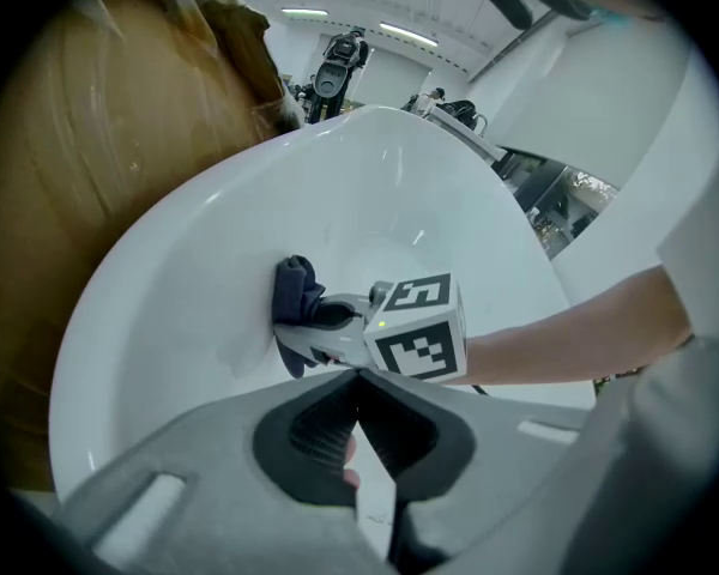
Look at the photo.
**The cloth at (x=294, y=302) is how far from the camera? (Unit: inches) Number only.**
7.4

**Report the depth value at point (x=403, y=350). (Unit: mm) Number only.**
123

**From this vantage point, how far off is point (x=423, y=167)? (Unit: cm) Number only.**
71.9

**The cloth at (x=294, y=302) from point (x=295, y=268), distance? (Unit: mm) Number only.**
36

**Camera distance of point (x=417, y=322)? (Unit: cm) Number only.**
11.2

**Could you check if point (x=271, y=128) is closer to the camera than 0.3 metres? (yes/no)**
yes

